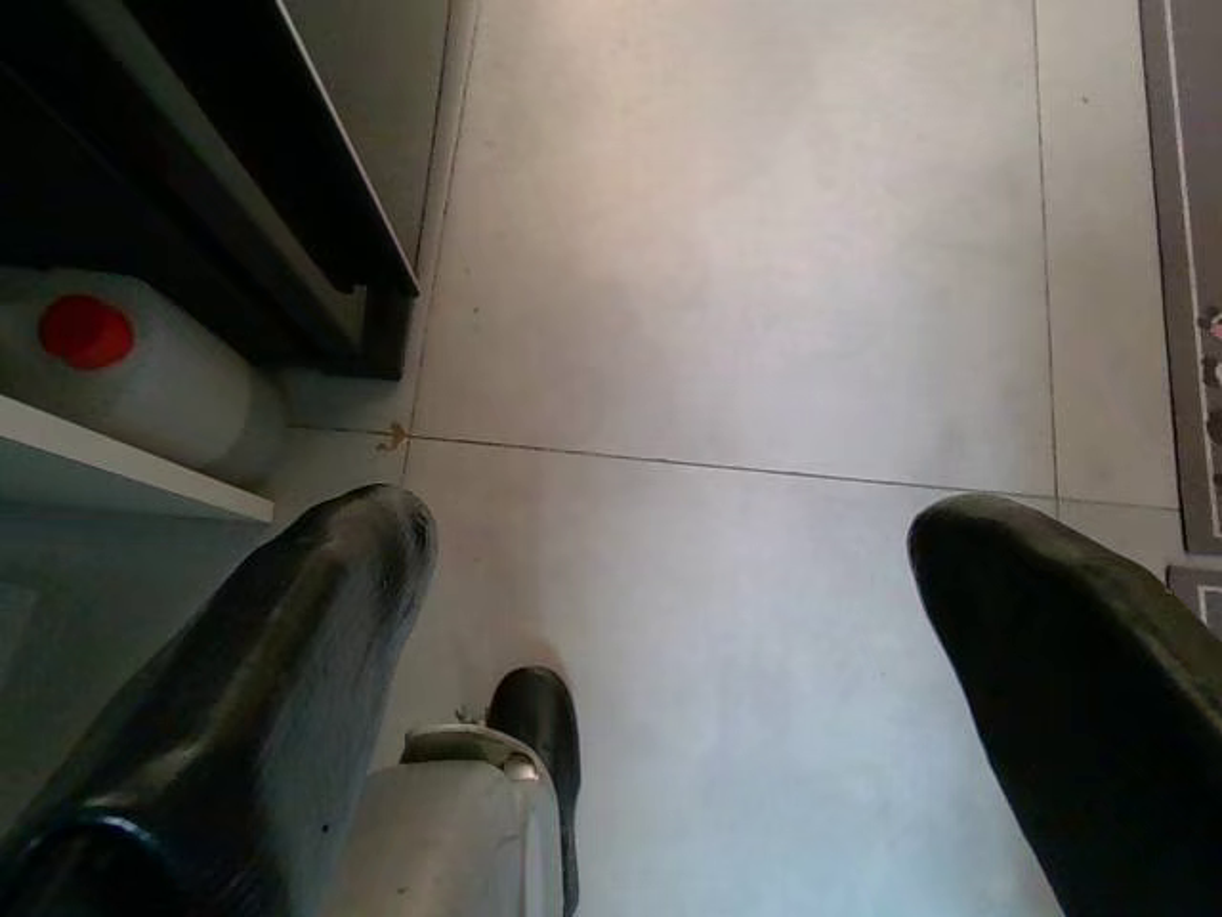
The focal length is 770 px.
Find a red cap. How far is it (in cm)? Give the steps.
Pixel: (86, 333)
Opposite edges: (70, 366), (102, 303)
Apparent span = √((102 − 70)² + (366 − 303)²) = 71 px
True span ≈ 4.1 cm
Depth = focal length × true span ÷ apparent span = 770 × 4.1 ÷ 71 = 44.5 cm
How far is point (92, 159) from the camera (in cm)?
34.3
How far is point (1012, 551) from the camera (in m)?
0.082
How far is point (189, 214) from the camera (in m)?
0.411
